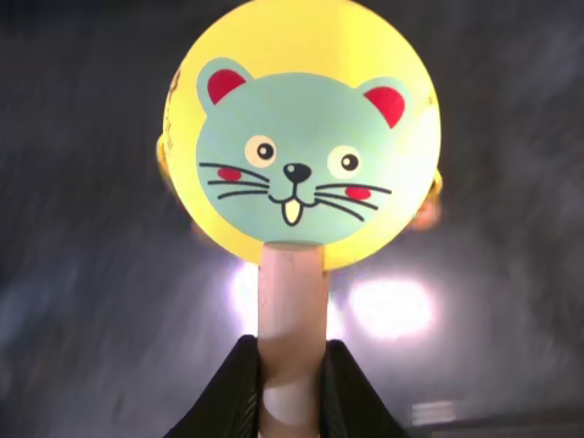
**Question:** the depth at the round yellow rattle at (301, 134)?
**Answer:** Roughly 7.3 cm.

**Question:** Check which of the spot at pixel (405, 264) and the spot at pixel (363, 110) is farther from the camera.
**Answer:** The spot at pixel (405, 264).

**Question:** Find the depth of the spot at pixel (472, 304).
**Answer:** Roughly 30.0 cm.

**Question:** Along the viewing direction, how far away is the spot at pixel (503, 226)?
**Answer:** Roughly 29.7 cm.

